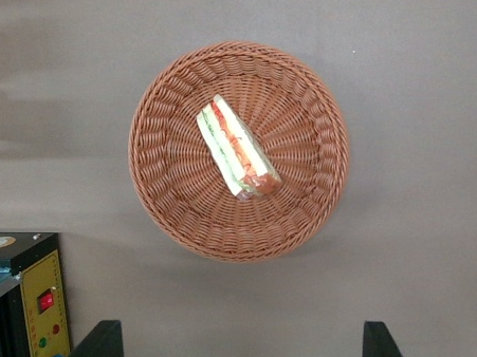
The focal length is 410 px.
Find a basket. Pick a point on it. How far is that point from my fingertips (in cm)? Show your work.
Where the fingertips would meet: pixel (246, 327), depth ≈ 16.3 cm
Basket: pixel (272, 91), depth ≈ 56.8 cm
Ahead = object depth - fingertip depth = 56.8 - 16.3 = 40.5 cm
Right of the fingertips ≈ 0.6 cm
Down from the fingertips ≈ -19.8 cm
Total distance = √(ahead² + right² + down²) = √(40.5² + 0.6² + (-19.8)²) = 45.1 cm
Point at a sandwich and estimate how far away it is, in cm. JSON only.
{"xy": [249, 174], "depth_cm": 47.7}
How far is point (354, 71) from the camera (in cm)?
57.2
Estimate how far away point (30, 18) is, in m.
0.560
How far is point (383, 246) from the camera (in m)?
0.627
